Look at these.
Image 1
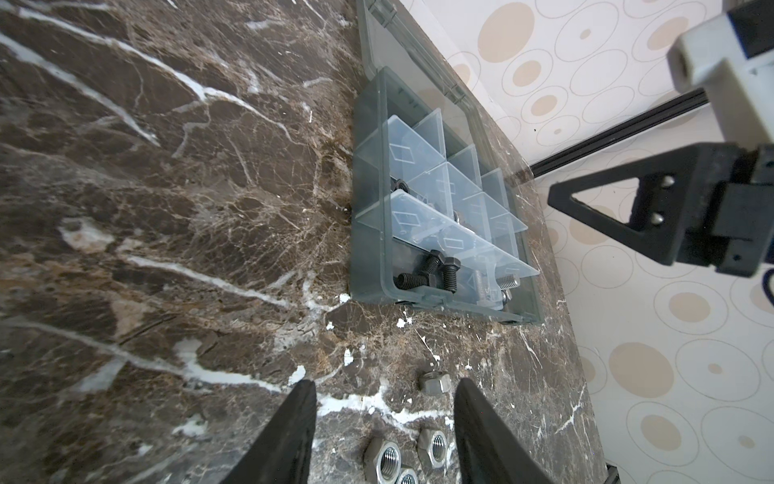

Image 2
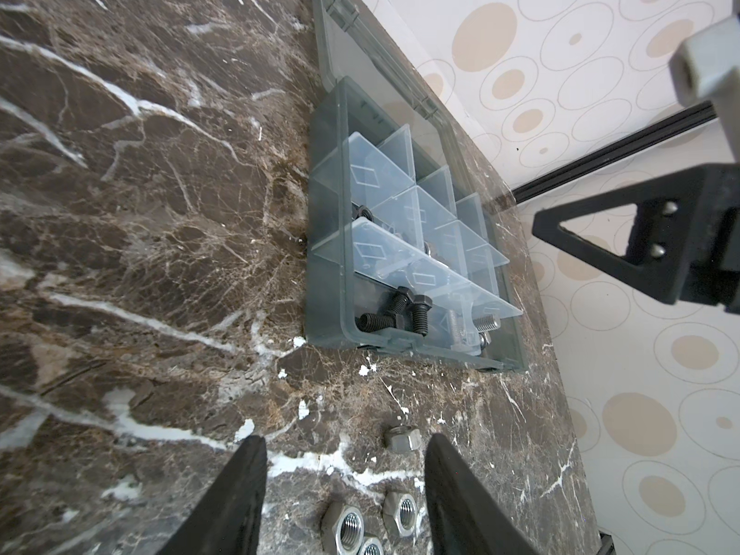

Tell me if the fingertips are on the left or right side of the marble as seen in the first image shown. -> right
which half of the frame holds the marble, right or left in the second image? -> left
